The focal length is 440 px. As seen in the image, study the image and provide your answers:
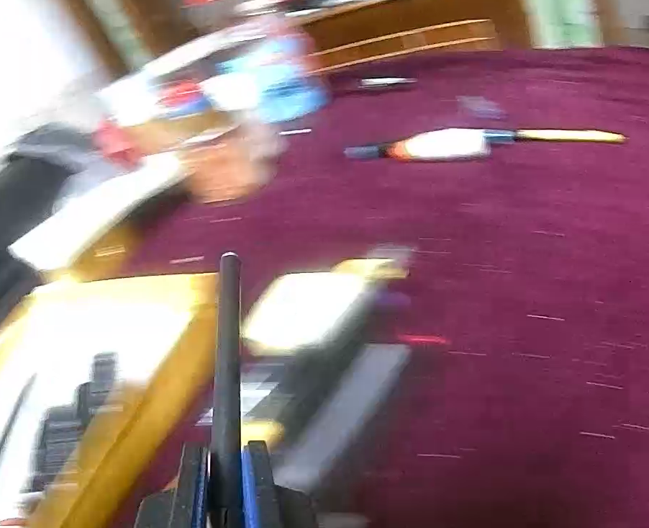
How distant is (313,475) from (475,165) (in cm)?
30.4

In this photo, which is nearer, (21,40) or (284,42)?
(284,42)

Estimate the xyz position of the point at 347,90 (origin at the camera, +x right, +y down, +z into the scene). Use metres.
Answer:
(0.045, -0.268, 0.650)

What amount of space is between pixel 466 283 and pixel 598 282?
8.8 cm

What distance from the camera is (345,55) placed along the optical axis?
3.944 ft

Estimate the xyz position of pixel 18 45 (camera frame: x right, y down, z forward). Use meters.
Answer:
(-1.159, -0.974, 1.339)

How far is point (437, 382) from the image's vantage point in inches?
8.64

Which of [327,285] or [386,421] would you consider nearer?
[386,421]

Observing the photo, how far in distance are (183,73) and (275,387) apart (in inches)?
14.24

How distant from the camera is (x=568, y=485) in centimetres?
15.3

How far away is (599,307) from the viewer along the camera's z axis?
22.0 cm

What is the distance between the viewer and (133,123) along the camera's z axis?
21.17 inches

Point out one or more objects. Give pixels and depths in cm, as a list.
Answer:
- black pen (229, 359): 13.5 cm

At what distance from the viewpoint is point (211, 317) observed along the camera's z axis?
28.7 cm

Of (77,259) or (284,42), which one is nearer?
(77,259)

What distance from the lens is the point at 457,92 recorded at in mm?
532

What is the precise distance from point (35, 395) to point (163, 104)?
31.7 centimetres

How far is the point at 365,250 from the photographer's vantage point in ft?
1.076
